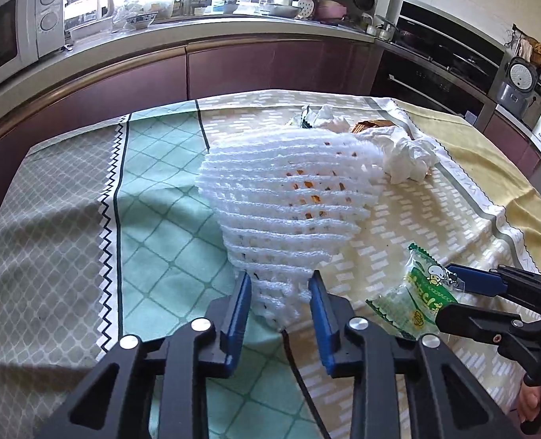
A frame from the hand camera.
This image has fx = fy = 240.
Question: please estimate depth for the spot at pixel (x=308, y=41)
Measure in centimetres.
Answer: 76.9 centimetres

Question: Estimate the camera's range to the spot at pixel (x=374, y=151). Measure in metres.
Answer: 0.127 metres

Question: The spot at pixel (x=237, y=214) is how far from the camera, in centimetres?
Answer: 13.2 centimetres

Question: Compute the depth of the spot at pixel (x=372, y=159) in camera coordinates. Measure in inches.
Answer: 4.9 inches

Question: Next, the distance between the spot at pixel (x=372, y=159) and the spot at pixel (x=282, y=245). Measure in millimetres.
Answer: 68 millimetres

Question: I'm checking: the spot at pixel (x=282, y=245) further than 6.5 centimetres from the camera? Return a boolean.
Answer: True

